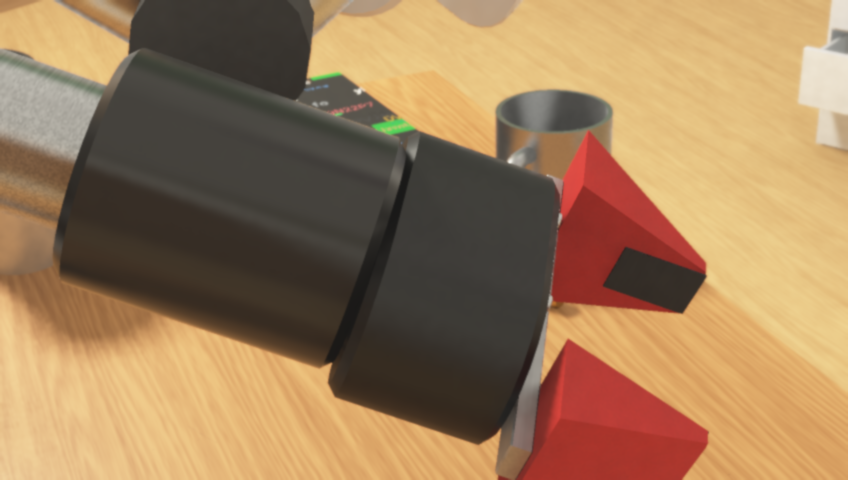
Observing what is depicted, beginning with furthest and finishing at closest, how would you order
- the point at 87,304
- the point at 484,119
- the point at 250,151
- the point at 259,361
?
the point at 484,119
the point at 87,304
the point at 259,361
the point at 250,151

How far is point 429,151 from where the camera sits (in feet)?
1.225

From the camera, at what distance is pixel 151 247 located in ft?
1.119

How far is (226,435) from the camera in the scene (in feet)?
2.101

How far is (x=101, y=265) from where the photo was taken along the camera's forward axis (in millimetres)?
346

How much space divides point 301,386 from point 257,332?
32.4cm

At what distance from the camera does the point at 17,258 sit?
78.1 centimetres

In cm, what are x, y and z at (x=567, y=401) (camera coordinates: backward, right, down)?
(-32.7, 3.4, 3.9)

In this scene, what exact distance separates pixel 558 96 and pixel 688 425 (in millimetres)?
484

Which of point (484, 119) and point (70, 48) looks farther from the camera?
point (70, 48)

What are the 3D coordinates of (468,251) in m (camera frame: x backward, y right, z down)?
(-0.349, 0.011, 0.003)

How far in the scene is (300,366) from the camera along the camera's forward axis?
27.23 inches

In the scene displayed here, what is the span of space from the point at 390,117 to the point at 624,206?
566 millimetres

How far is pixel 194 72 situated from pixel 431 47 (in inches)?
119.97

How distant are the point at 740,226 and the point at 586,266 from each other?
212.6 centimetres

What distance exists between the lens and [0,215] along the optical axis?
765mm

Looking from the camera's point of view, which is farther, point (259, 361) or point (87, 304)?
point (87, 304)

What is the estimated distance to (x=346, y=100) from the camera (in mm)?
981

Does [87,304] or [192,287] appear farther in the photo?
[87,304]

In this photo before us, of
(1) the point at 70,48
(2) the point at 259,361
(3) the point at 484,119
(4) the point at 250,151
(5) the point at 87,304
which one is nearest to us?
(4) the point at 250,151

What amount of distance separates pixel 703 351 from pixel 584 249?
0.309 m

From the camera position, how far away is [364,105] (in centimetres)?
97.1

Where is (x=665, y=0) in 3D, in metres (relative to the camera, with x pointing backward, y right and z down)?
(-3.652, 0.649, -0.644)
